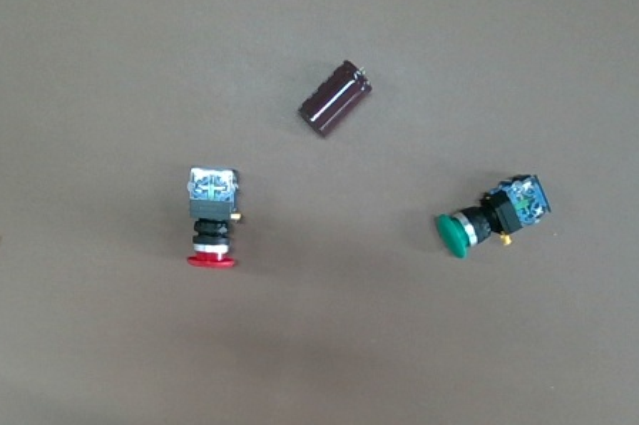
How wide do my fingers need to spread to hold the dark cylindrical capacitor at x=338, y=96?
0.03m.
Measure longest side of the dark cylindrical capacitor at x=338, y=96.
A: 0.03m
B: 0.05m
C: 0.04m
B
From the camera, how far is the dark cylindrical capacitor at x=338, y=96?
A: 0.68m
B: 0.25m
C: 0.15m
D: 0.41m
D
